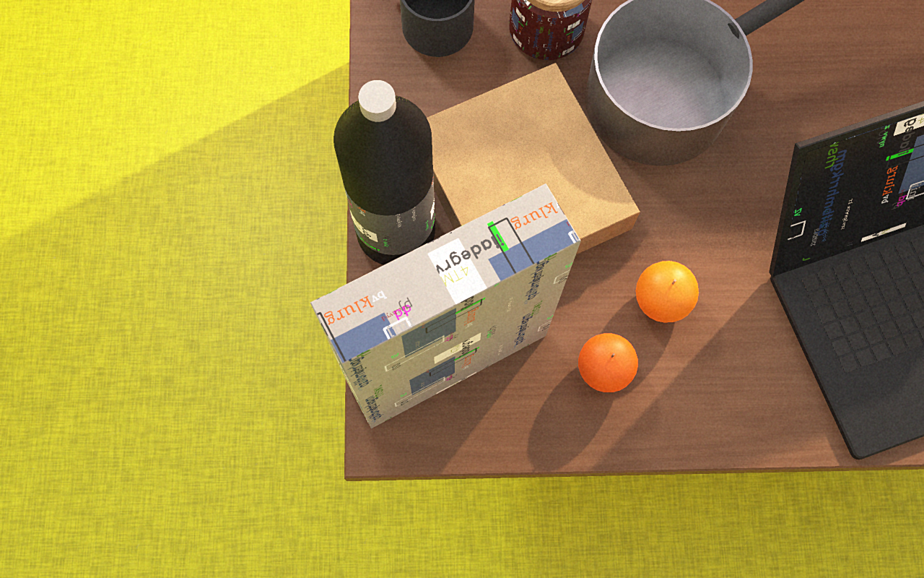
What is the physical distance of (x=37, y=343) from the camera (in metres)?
1.734

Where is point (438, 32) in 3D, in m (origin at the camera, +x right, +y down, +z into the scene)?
(-0.026, -0.288, 1.140)

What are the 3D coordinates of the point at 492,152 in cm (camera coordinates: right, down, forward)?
(3.3, -14.8, 109.9)

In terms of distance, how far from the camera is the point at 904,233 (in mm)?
1122

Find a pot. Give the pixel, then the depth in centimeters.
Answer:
[670,76], 118.4 centimeters

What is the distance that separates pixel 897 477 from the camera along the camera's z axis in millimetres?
1686

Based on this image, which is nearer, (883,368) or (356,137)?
(356,137)

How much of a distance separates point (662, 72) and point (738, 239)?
21.8 cm

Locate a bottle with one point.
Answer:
(387,172)

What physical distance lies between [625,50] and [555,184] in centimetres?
21.8

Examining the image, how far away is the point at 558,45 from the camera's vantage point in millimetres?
1157

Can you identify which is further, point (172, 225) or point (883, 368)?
point (172, 225)

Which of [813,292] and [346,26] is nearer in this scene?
[813,292]

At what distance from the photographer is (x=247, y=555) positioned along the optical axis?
5.366ft

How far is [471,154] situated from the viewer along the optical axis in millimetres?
1098

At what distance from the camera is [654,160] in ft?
3.740

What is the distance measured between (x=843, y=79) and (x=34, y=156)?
4.533ft

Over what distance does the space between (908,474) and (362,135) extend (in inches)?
49.15

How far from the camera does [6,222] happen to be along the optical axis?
179.7cm
